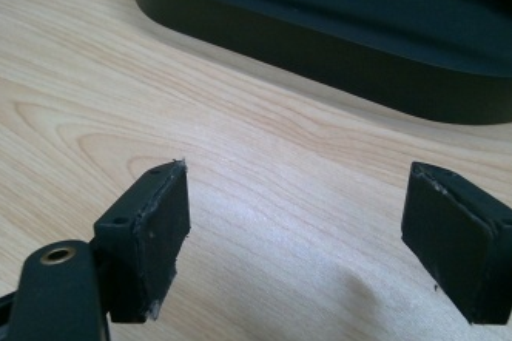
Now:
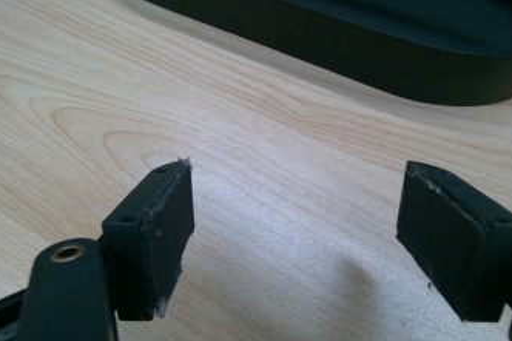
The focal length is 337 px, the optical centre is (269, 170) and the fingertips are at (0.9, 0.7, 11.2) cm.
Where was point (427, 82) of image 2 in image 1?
[444, 102]
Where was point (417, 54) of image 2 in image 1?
[433, 76]
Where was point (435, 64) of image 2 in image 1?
[452, 84]
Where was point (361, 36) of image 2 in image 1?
[378, 59]
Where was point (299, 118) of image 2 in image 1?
[318, 140]
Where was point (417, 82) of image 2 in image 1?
[434, 102]
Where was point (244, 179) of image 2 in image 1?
[266, 204]
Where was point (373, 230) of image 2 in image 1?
[395, 253]
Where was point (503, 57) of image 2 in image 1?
out of view
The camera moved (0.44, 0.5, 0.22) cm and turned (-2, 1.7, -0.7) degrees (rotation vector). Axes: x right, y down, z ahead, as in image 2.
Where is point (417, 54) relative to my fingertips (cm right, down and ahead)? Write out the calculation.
In image 1: (433, 76)
Lens distortion: small
Without the rotation = (433, 76) rotated by (2, -1.7, 0.7) degrees = (424, 67)
Shift in y = 67 - 54 = 13 px
Pixels from centre = 67 - 170 = -103 px
Depth = (focal length × move down - pixels from centre × move ahead) / shift = (337 × 0.5 - (-103) × 0.22) / 13 = (168.5 - (-22.66)) / 13 = 191.16 / 13 = 14.7 cm
Right of the camera = (x - centre x) × depth / focal length = (417 - 269) × 14.7 / 337 = 6.5 cm
Down from the camera = (y - centre y) × depth / focal length = (54 - 170) × 14.7 / 337 = -5.1 cm
Offset = (right, down, depth) - fingertips = (6.5, -5.1, 14.7) - (0.9, 0.7, 11.2) = (5.6, -5.8, 3.5) cm
Is that point where the fingertips would close? no
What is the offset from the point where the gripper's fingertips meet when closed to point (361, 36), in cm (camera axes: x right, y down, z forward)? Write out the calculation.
In image 1: (378, 59)
Lens distortion: small
Without the rotation = (378, 59) rotated by (2, -1.7, 0.7) degrees = (370, 48)
Shift in y = 48 - 36 = 12 px
Pixels from centre = 48 - 170 = -122 px
Depth = (focal length × move down - pixels from centre × move ahead) / shift = (337 × 0.5 - (-122) × 0.22) / 12 = (168.5 - (-26.84)) / 12 = 195.34 / 12 = 16.3 cm
Right of the camera = (x - centre x) × depth / focal length = (361 - 269) × 16.3 / 337 = 4.4 cm
Down from the camera = (y - centre y) × depth / focal length = (36 - 170) × 16.3 / 337 = -6.5 cm
Offset = (right, down, depth) - fingertips = (4.4, -6.5, 16.3) - (0.9, 0.7, 11.2) = (3.5, -7.2, 5.1) cm
Is that point where the fingertips would close? no
